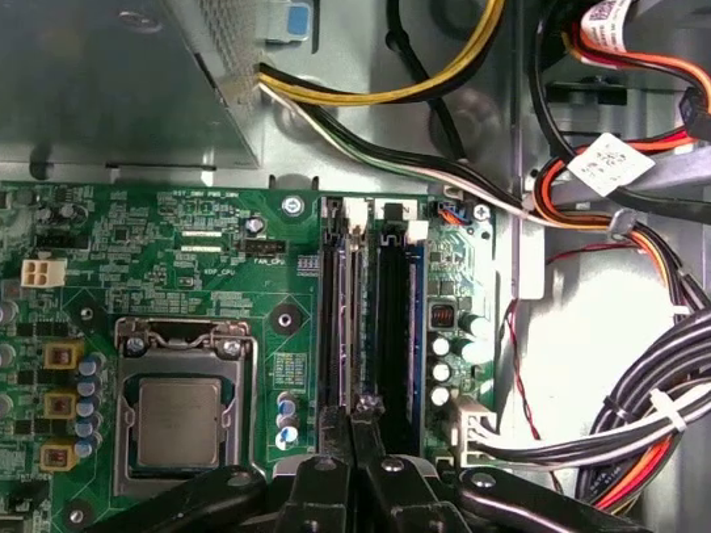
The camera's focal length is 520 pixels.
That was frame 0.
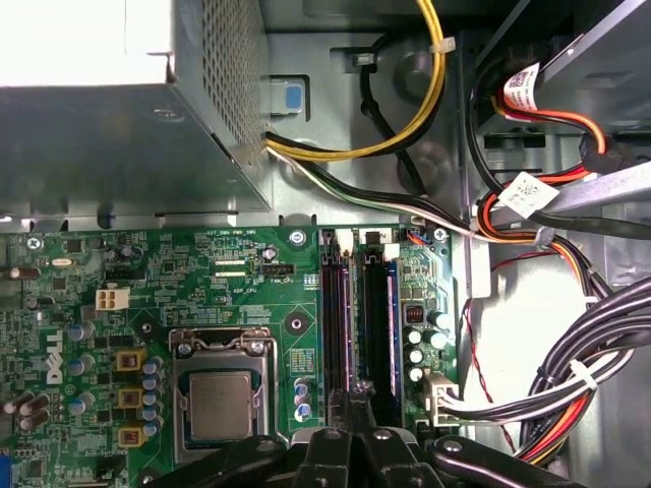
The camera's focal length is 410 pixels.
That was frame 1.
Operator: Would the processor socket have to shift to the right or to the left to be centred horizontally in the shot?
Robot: right
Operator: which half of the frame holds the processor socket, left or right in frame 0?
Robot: left
